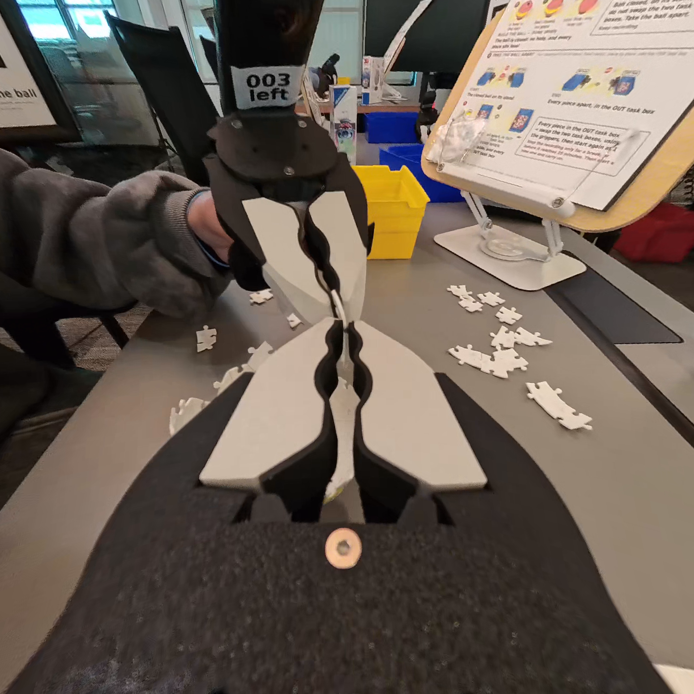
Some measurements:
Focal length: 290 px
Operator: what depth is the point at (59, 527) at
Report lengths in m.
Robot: 0.214 meters
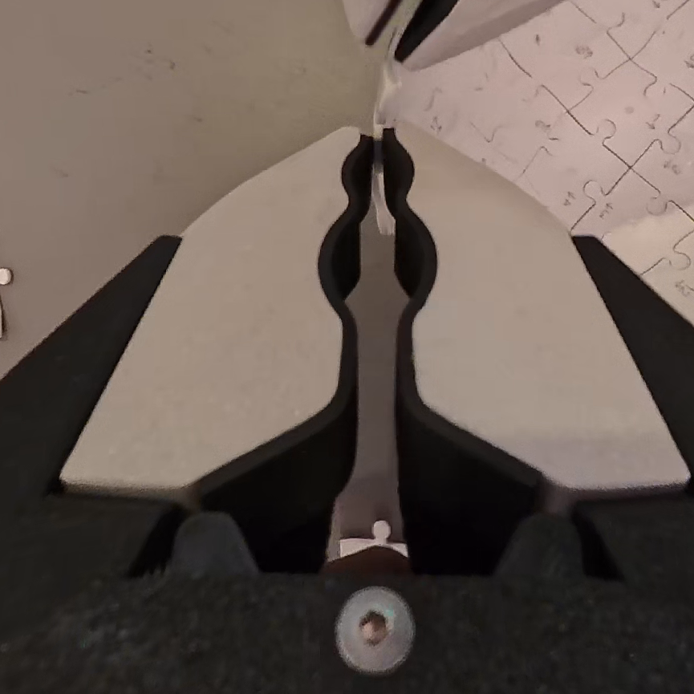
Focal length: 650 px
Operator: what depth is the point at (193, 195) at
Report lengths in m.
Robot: 0.228 meters
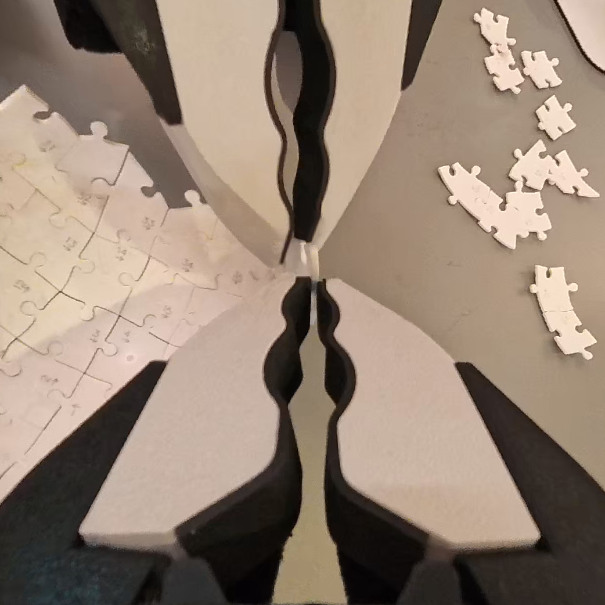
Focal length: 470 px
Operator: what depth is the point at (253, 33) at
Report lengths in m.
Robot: 0.105 meters
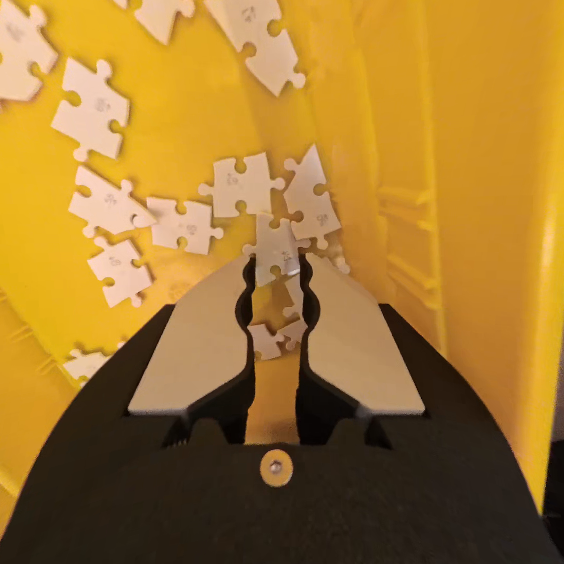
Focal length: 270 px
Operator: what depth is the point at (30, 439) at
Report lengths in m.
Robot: 0.146 meters
